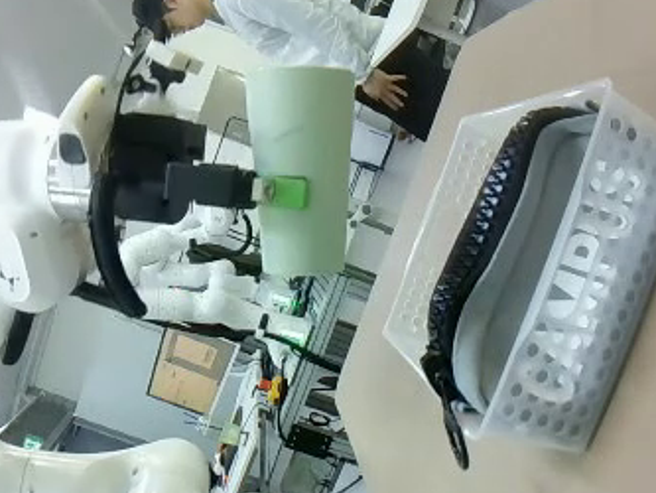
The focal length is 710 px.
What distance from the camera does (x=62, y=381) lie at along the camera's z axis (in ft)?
16.201

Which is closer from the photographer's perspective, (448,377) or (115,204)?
(448,377)

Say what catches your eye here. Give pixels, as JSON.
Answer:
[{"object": "basket", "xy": [519, 123]}]

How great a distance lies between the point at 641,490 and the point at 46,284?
0.496 m

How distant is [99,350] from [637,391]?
16.173ft

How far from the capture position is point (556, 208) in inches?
15.89

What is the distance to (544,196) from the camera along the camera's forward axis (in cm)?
40.5

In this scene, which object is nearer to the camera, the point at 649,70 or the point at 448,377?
the point at 448,377

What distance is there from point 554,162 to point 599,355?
114mm

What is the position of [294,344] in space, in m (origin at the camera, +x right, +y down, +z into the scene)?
(-0.104, 0.303, 2.208)

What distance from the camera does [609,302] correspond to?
382 mm

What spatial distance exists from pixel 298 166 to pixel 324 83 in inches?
2.60

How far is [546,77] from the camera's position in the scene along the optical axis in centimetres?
68.6

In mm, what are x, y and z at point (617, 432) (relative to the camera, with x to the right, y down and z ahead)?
(164, 101, 369)

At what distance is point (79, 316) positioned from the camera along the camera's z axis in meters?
4.880

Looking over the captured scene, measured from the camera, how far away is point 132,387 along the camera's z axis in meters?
4.944

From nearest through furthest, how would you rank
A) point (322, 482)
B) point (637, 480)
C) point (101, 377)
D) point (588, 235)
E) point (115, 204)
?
point (637, 480), point (588, 235), point (115, 204), point (322, 482), point (101, 377)

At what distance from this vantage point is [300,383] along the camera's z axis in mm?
2240
